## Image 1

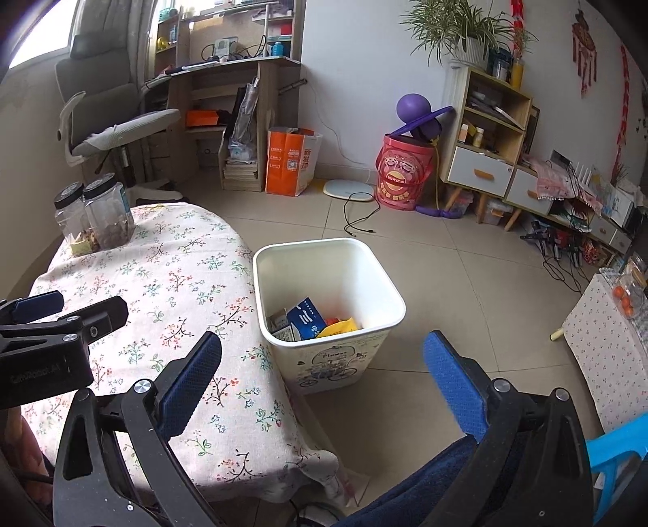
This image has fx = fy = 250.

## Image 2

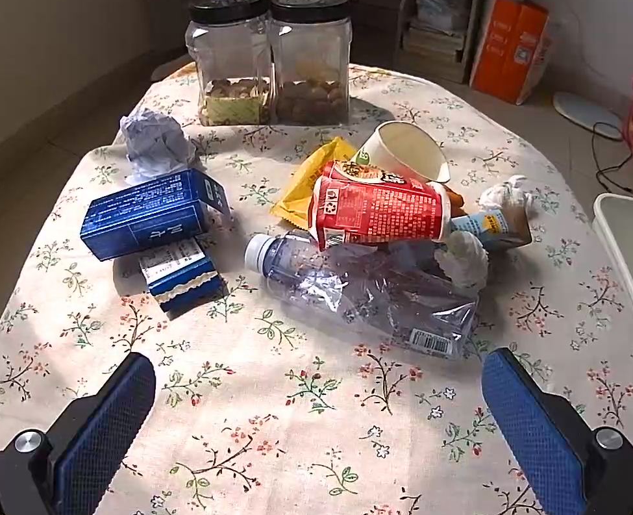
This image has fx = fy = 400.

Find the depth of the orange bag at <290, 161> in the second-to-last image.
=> About 112.3cm.
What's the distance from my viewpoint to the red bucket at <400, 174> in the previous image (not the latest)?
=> Somewhere near 109.4cm.
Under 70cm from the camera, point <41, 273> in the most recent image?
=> yep
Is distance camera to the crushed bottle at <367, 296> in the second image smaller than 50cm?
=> yep
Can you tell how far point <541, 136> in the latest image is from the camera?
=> Around 97.1cm.
